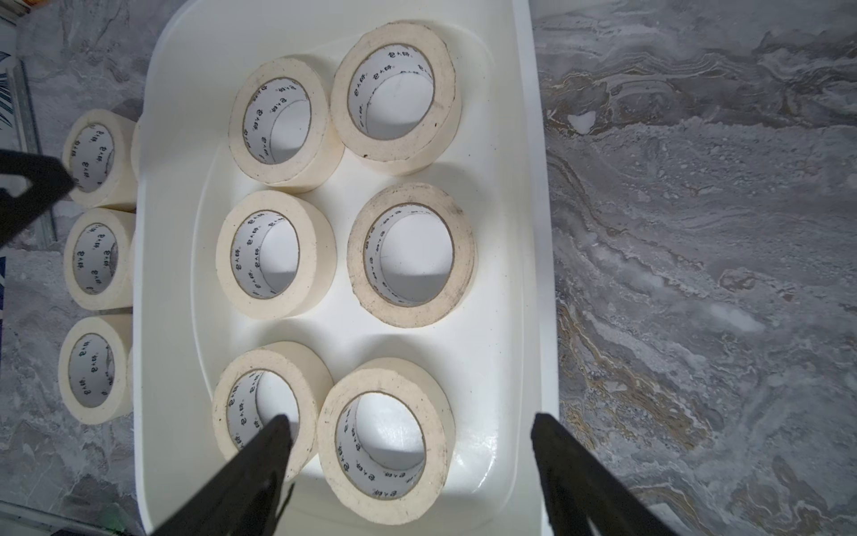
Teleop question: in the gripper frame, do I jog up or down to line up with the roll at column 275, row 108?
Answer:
Up.
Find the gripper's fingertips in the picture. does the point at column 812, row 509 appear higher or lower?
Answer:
Lower.
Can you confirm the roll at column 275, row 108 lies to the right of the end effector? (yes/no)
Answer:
No
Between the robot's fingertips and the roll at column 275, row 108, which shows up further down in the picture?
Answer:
The robot's fingertips.
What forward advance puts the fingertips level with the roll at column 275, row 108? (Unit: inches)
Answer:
12.1 inches.
